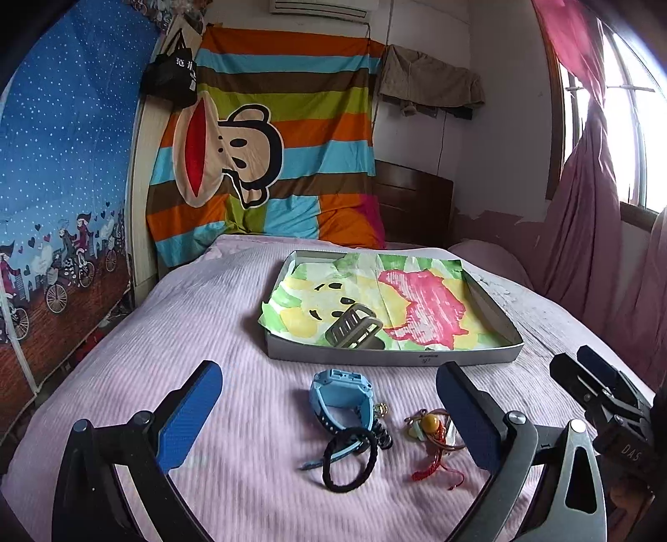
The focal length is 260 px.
Let me know the depth of pixel [486, 140]. Answer in feet. Just the number. Answer: 4
Which one is less deep in the scene, pixel [326, 106] or pixel [466, 458]? Answer: pixel [466, 458]
How much larger is the depth of pixel [309, 187] than that of pixel [465, 404] (feet)? Just the number. Answer: 4
Now determine: pixel [342, 121] or pixel [191, 176], which is farther from the camera? Answer: pixel [342, 121]
Length of the straight line joining pixel [342, 121] and pixel [191, 176] (feet)? Just the number. Answer: 3
